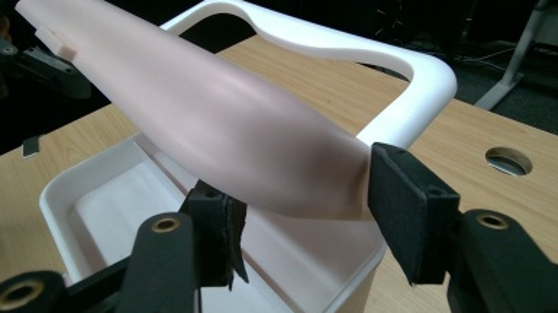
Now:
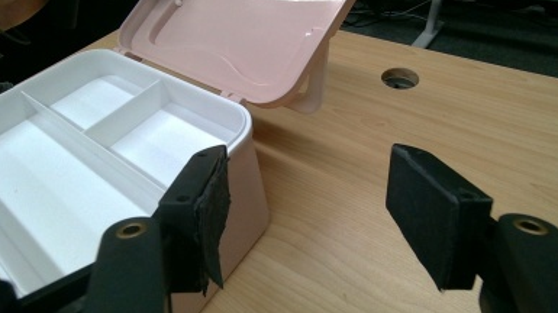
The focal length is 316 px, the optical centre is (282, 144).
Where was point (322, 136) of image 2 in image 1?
hidden
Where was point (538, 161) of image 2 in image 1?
out of view
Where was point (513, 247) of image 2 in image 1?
on the gripper
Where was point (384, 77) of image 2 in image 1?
[488, 155]
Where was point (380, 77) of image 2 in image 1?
[484, 155]
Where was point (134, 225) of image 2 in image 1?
on the gripper
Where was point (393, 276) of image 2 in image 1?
out of view
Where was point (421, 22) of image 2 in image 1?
[496, 71]
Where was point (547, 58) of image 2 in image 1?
out of view
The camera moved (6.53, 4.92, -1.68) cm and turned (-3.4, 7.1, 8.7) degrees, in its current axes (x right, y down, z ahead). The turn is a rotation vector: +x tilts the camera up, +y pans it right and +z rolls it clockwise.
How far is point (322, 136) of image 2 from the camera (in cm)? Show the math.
Match in image 1: hidden, so can't triangulate
Depth by eye ≈ 37.4 cm
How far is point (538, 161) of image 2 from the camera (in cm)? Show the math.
Match in image 1: out of view, so can't triangulate
Depth by eye ≈ 32.0 cm
